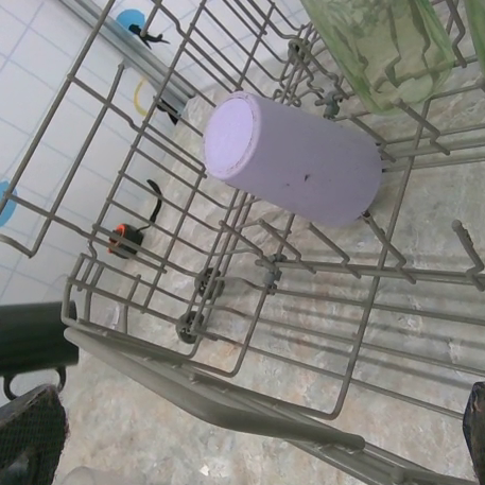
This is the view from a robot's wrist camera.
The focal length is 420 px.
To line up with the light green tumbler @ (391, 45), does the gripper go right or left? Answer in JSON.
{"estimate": "right"}
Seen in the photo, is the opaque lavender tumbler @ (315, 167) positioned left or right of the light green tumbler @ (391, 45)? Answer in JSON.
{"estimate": "left"}
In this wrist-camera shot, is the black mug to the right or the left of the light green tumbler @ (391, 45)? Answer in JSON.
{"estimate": "left"}
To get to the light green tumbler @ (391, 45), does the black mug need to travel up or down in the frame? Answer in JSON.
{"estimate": "up"}
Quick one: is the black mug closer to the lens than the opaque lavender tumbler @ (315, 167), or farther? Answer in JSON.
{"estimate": "farther"}
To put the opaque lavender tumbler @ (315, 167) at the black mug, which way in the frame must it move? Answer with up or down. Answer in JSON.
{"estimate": "down"}
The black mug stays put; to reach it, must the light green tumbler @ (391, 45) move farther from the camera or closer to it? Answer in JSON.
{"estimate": "farther"}
